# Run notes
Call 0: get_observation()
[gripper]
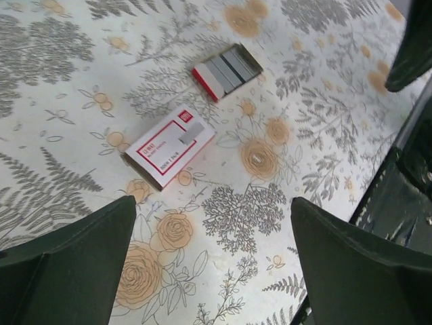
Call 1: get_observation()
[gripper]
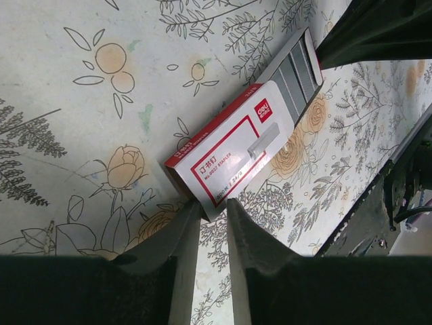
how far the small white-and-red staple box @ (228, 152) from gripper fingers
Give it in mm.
26 mm

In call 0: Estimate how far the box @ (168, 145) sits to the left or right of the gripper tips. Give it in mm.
left 36 mm

